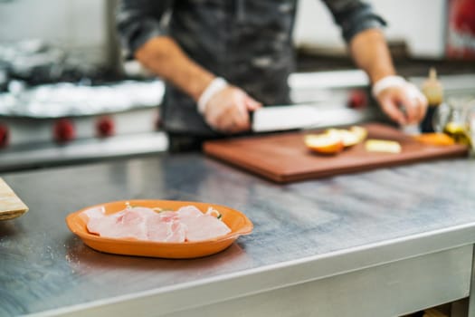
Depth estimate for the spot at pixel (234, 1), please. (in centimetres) 229.0 cm.
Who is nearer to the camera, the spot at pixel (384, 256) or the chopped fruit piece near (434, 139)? The spot at pixel (384, 256).
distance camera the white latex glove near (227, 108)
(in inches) 80.3 in.
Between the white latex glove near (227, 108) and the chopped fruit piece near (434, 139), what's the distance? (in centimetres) 51.4 cm.
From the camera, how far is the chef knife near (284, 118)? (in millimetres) 2151 mm.
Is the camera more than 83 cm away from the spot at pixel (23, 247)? Yes.
